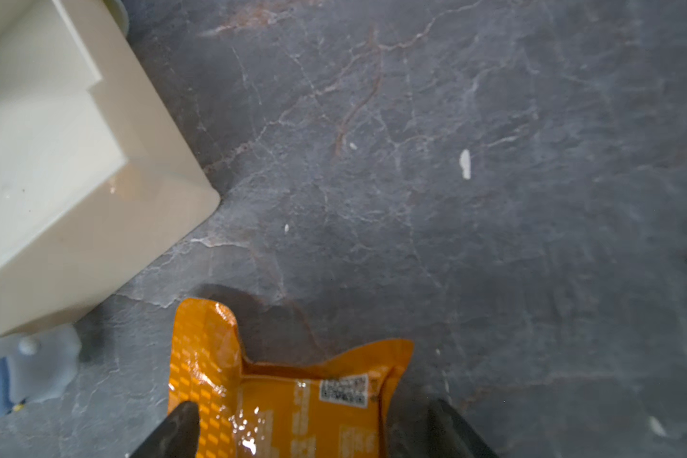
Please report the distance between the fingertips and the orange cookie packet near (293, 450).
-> 0.4 inches.
